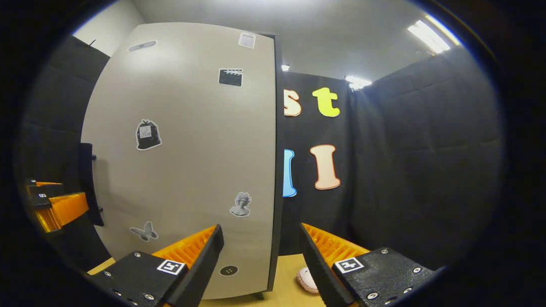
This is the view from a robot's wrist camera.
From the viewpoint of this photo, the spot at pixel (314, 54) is 0.971 m away.
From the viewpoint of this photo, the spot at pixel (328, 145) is 0.964 m away.
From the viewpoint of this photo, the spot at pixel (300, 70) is 1.191 m away.
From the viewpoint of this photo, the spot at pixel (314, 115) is 1.018 m away.
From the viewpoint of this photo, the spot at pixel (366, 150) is 0.920 m away.
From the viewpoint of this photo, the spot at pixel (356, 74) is 1.096 m away.
